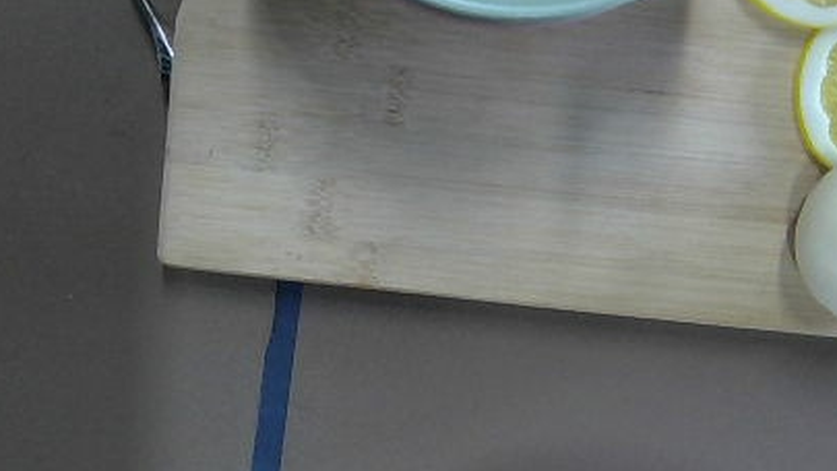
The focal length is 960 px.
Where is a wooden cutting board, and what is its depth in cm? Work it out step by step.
Location: (366, 139)
Endpoints: (182, 6), (793, 70)
Apparent span = sqrt((793 - 182)^2 + (70 - 6)^2) = 614 px
Real span ≈ 19.6 cm
Depth = focal length * real span / apparent span = 960 * 19.6 / 614 = 30.6 cm
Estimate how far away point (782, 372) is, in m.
0.327
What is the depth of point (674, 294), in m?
0.316
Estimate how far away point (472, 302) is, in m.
0.324
